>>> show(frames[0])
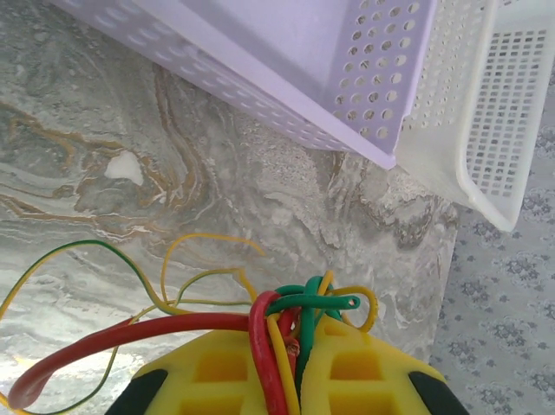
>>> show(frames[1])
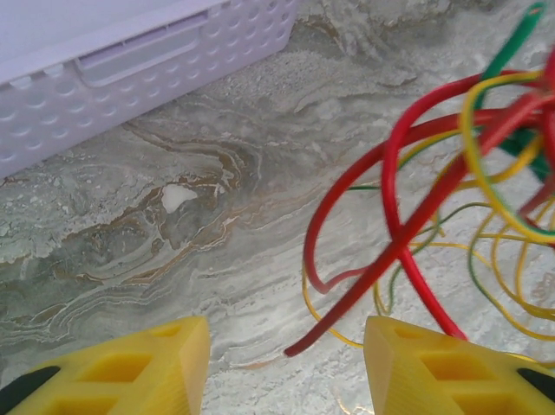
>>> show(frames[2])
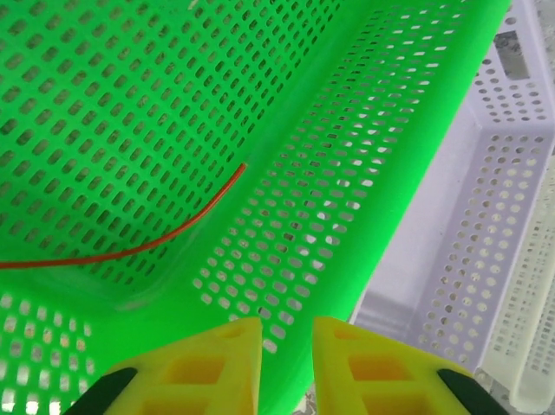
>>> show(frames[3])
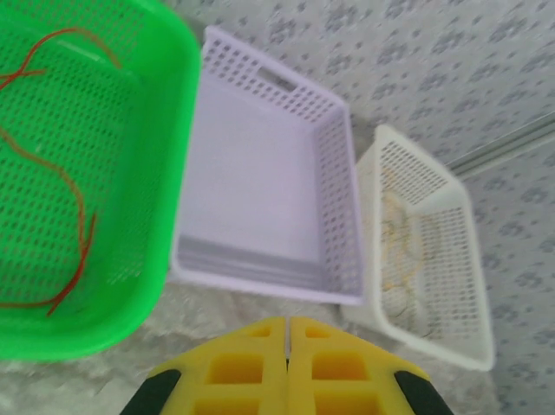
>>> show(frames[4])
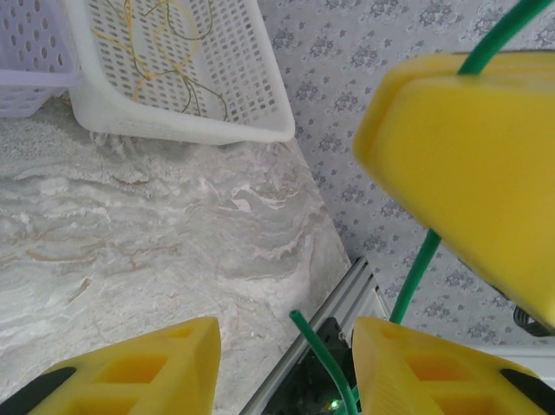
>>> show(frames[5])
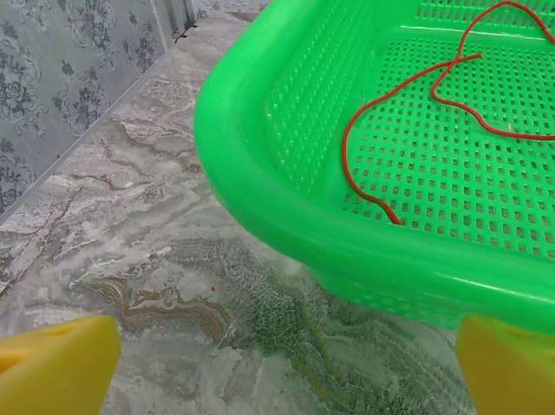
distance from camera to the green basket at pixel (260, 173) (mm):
96
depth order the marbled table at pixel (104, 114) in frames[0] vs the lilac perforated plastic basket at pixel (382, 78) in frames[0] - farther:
lilac perforated plastic basket
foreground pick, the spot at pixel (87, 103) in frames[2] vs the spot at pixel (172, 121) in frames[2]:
spot at pixel (87, 103) in frames[2]
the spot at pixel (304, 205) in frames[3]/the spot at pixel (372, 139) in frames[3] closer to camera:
spot at pixel (304, 205) in frames[3]
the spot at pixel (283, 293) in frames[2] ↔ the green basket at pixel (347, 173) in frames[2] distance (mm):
75
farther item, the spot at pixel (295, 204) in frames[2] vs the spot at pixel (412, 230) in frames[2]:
spot at pixel (412, 230) in frames[2]
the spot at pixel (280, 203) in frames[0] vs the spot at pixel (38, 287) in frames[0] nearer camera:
spot at pixel (38, 287) in frames[0]
